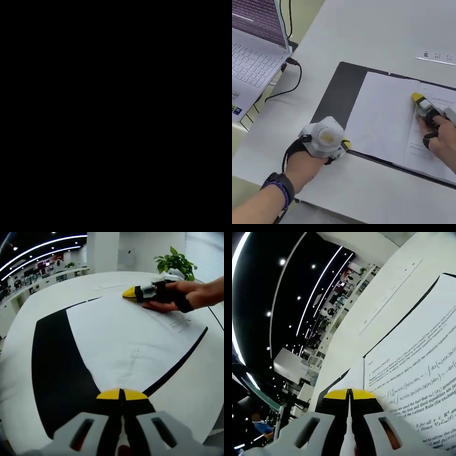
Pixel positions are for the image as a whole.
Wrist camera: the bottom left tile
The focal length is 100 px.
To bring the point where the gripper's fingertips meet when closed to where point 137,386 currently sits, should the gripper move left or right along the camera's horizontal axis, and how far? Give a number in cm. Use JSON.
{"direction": "right", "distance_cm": 2.0}

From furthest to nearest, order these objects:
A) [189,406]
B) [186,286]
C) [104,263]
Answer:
[104,263] → [186,286] → [189,406]

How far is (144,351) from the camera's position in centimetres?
15.8

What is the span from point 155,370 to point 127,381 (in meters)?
0.046

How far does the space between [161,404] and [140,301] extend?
0.258 m

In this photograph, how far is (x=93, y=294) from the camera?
356 millimetres

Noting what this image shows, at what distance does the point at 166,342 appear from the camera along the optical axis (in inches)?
6.62

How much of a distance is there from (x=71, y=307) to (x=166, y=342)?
28.0 cm

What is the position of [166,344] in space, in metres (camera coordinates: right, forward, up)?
(0.101, 0.165, 0.000)

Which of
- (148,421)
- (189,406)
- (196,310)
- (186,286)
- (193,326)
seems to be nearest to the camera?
(148,421)

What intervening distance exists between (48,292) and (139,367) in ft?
2.314

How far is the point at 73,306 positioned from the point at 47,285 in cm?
202.9

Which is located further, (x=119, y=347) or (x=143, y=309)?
(x=143, y=309)

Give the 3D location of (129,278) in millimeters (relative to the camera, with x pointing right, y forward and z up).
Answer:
(114, 600, 482)

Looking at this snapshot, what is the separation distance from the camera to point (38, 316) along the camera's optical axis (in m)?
0.273

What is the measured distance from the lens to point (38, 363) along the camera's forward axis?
151 millimetres

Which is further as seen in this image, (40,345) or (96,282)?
(96,282)

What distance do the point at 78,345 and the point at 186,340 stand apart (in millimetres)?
222

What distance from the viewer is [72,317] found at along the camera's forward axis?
9.46 inches

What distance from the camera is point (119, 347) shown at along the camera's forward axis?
168mm

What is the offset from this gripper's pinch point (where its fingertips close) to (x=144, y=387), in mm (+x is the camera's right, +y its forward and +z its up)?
(29, 5, -2)

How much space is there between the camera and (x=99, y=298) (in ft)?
0.997

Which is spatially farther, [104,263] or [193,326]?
[104,263]

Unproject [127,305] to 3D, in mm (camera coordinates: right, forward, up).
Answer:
(44, 266, 113)

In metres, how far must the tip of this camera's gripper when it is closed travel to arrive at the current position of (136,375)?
0.030

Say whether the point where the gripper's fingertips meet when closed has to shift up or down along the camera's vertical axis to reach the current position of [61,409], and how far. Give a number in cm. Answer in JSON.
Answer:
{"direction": "down", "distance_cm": 3.2}

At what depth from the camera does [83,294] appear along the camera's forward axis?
0.360 metres
